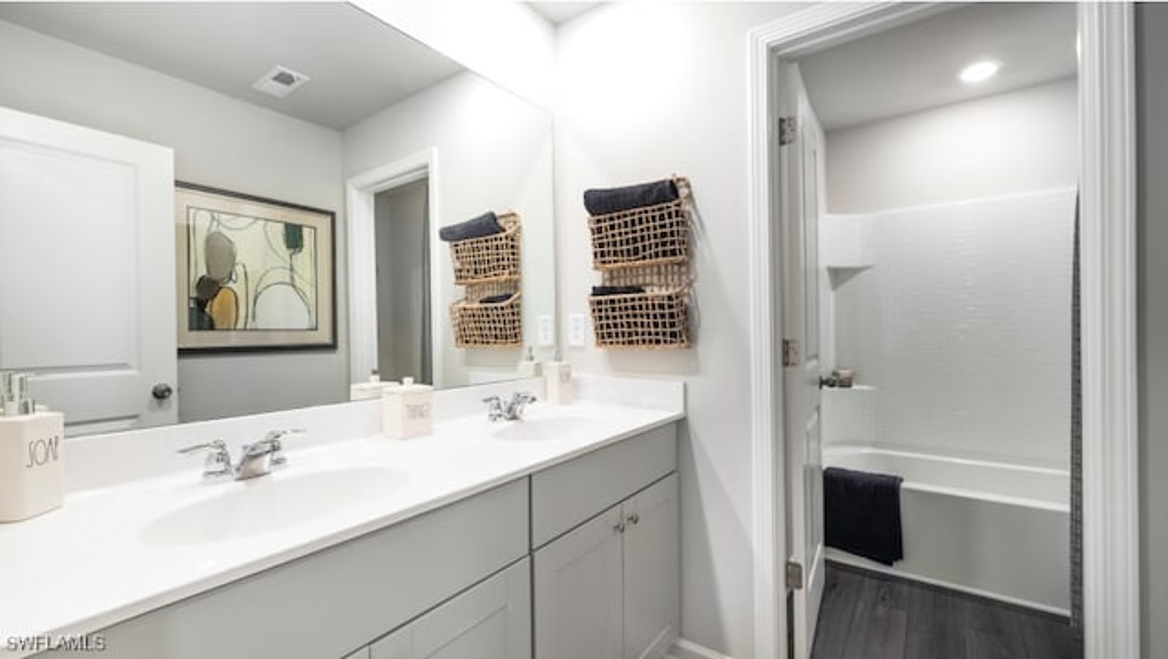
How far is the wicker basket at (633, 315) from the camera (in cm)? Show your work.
Opposite edges: (590, 319), (690, 318)
True size ≈ 34.1 cm
Size in pixels = √((690 - 590)² + (319 - 318)²) = 100 px
Focal length ≈ 500 px
Distance = focal length × true size / size in pixels = 500 × 34.1 / 100 = 170.5 cm
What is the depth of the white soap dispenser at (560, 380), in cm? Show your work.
Opposite edges: (555, 351), (560, 404)
True size ≈ 20.2 cm
Size in pixels = √((560 - 555)² + (404 - 351)²) = 53 px
Distance = focal length × true size / size in pixels = 500 × 20.2 / 53 = 190.6 cm
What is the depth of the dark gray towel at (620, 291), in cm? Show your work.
Opposite edges: (591, 291), (644, 289)
True size ≈ 19.0 cm
Size in pixels = √((644 - 591)² + (291 - 289)²) = 53 px
Distance = focal length × true size / size in pixels = 500 × 19.0 / 53 = 179.2 cm
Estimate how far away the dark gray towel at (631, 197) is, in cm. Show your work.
Opposite edges: (583, 204), (679, 191)
True size ≈ 33.1 cm
Size in pixels = √((679 - 583)² + (204 - 191)²) = 97 px
Distance = focal length × true size / size in pixels = 500 × 33.1 / 97 = 170.6 cm
